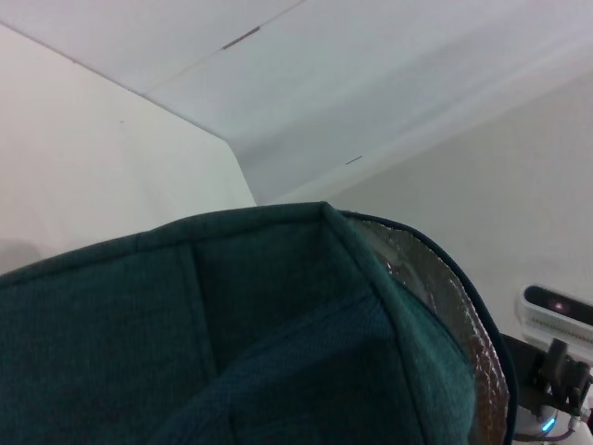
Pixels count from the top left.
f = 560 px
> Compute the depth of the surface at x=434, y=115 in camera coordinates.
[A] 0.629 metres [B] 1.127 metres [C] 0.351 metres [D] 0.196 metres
B
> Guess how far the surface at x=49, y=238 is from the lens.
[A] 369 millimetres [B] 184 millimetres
A
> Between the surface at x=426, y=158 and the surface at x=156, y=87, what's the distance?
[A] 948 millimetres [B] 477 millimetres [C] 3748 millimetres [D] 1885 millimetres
A
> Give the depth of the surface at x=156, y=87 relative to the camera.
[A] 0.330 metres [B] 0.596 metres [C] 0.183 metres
B
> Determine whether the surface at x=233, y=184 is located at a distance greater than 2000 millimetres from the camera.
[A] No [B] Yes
A
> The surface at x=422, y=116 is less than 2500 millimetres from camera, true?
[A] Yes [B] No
A
